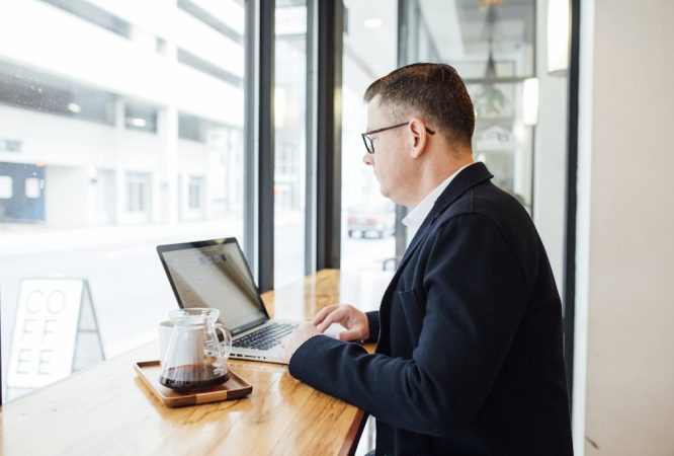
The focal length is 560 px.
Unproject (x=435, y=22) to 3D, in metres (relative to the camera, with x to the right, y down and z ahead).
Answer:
(0.67, -1.39, 3.77)

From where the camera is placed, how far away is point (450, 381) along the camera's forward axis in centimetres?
88

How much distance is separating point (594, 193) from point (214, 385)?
178 cm

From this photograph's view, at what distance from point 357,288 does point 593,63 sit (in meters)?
1.35

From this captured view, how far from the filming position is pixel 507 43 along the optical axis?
12.1ft

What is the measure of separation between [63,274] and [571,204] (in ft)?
6.69

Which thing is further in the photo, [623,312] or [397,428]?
[623,312]

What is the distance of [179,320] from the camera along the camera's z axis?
3.58 feet

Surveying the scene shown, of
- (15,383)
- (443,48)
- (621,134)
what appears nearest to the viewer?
(15,383)

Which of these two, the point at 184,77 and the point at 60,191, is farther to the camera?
the point at 184,77

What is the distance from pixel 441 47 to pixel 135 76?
8.79ft

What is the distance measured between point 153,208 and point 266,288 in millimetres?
793

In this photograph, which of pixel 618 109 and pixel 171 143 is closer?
pixel 171 143

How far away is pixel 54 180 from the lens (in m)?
1.33

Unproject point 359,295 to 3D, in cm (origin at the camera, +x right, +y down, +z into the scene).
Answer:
(10, 28, 235)

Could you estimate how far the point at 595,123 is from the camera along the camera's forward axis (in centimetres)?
222

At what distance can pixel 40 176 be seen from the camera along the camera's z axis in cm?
128

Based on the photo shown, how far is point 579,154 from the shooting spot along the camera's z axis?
7.90 ft

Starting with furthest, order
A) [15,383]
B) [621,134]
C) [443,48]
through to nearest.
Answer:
[443,48] > [621,134] > [15,383]

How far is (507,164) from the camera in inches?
145

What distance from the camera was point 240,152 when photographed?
90.2 inches

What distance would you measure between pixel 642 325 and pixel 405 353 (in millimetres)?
1580

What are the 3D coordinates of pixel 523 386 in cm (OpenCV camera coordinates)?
(34, 29, 101)
